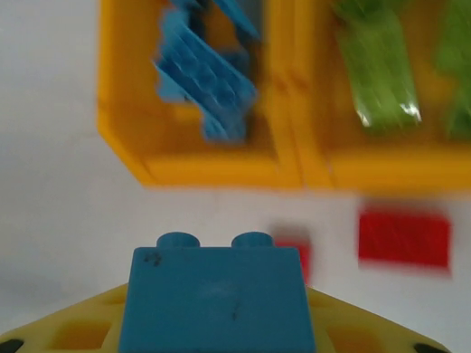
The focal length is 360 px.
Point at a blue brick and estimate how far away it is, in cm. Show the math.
Pixel: (211, 318)
Opposite edges: (124, 313), (308, 313)
Span in the image = 308 - 124 = 184 px
True span ≈ 3.0 cm
Distance from the camera = focal length * true span / span in the image = 360 * 3.0 / 184 = 5.9 cm
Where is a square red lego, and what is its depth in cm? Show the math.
Pixel: (403, 238)
Opposite edges: (402, 263), (406, 212)
Span in the image = sqrt((406 - 402)^2 + (263 - 212)^2) = 51 px
True span ≈ 2.9 cm
Distance from the camera = focal length * true span / span in the image = 360 * 2.9 / 51 = 20.5 cm
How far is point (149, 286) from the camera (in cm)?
6.2
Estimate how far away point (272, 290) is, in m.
0.060
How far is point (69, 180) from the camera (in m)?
0.340
